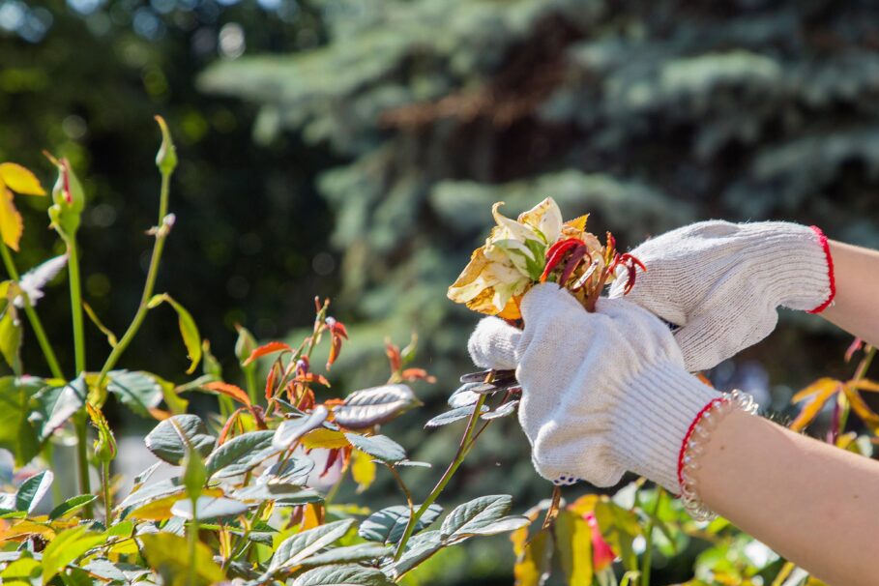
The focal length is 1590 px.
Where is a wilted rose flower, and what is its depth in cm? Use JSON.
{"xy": [515, 259], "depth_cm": 101.0}
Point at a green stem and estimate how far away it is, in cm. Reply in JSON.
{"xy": [77, 360], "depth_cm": 101.5}
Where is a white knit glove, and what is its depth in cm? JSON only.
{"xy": [596, 387], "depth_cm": 93.6}
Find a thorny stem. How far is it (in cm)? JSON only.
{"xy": [149, 283], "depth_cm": 100.6}
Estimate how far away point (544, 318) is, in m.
0.965
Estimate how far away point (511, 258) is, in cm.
101.0
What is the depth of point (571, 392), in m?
0.938
